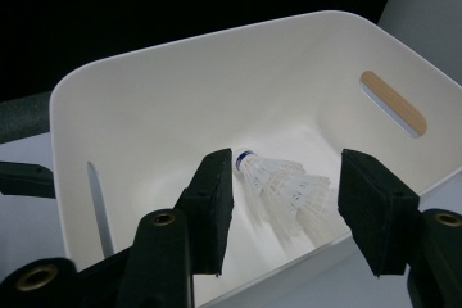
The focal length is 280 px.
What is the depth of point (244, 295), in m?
0.110
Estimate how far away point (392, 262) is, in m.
0.074
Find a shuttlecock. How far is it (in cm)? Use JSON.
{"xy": [290, 195], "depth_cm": 26.4}
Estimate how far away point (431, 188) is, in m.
0.147
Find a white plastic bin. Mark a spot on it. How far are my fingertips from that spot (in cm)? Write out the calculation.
Where the fingertips would meet: pixel (284, 169), depth: about 11.2 cm
White plastic bin: pixel (252, 86), depth: about 28.2 cm
Ahead = object depth - fingertip depth = 28.2 - 11.2 = 17.0 cm
Right of the fingertips: about -1.9 cm
Down from the fingertips: about -7.4 cm
Straight-line distance = sqrt(ahead^2 + right^2 + down^2) = sqrt(17.0^2 + (-1.9)^2 + (-7.4)^2) = 18.6 cm
